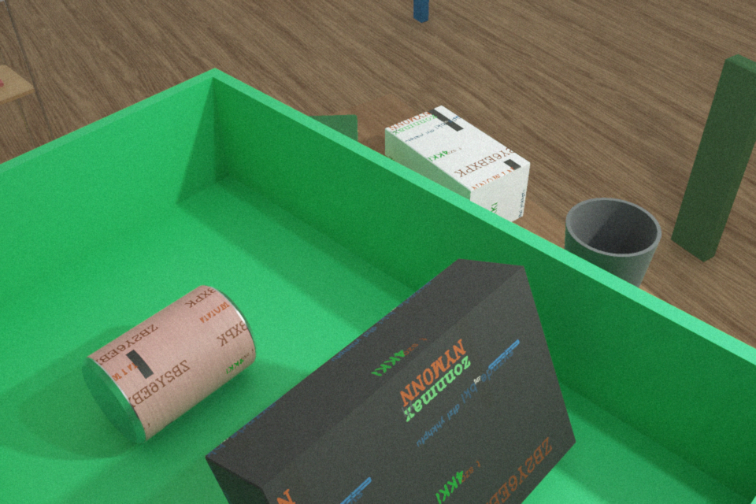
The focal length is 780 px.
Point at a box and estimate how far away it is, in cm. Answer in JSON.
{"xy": [416, 407], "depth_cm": 44.3}
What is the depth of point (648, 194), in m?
2.239
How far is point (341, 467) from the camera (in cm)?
41.0
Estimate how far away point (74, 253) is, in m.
0.732
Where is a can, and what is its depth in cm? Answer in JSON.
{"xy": [170, 362], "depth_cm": 55.4}
